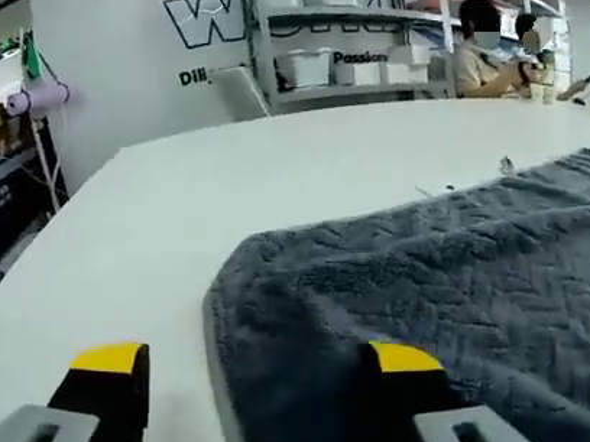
Range to the dark grey towel at (479, 278)? A rough figure will do. Answer in a sentence.
Answer: Looking through the camera, the dark grey towel at (479, 278) is about 16 cm away.
Compute the norm of the vector from the dark grey towel at (479, 278) to pixel (310, 435). A rough figure will do. Answer in a sentence.
Answer: distance from the dark grey towel at (479, 278) to pixel (310, 435) is roughly 14 cm
Please report the distance between the lens and the white table at (175, 220). A rough figure will do. Answer in a sentence.
Answer: The camera is separated from the white table at (175, 220) by 30 cm.
Find the depth of pixel (187, 0). A rough figure will do. Answer in a sentence.
Answer: The distance from the camera to pixel (187, 0) is 198 cm.
What's the depth of pixel (440, 31) in this frame? A rough figure will do. Answer in a sentence.
Answer: Pixel (440, 31) appears at a camera distance of 254 cm.
Could you figure out which of pixel (310, 435) and pixel (376, 78) is farther away? Answer in a sentence.
Answer: Of pixel (310, 435) and pixel (376, 78), the one farther from the camera is pixel (376, 78).
Need depth of pixel (295, 361) from the camera. A rough figure will do. Answer in a sentence.
Answer: Relative to the camera, pixel (295, 361) sits at a depth of 13 cm.
